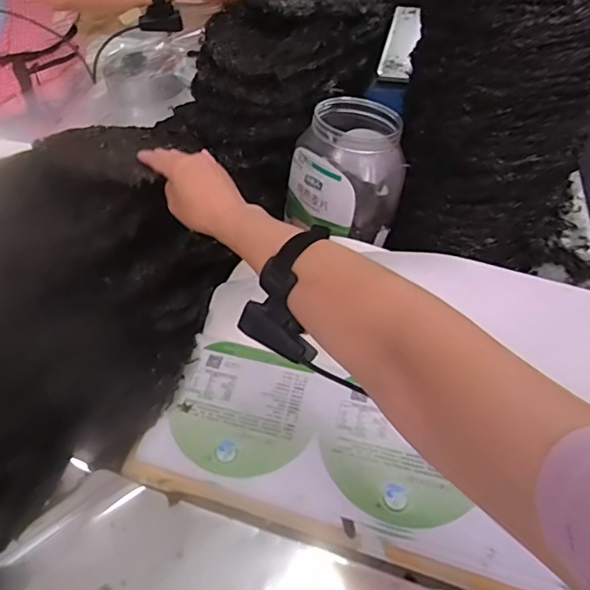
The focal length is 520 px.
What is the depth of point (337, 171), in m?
0.603
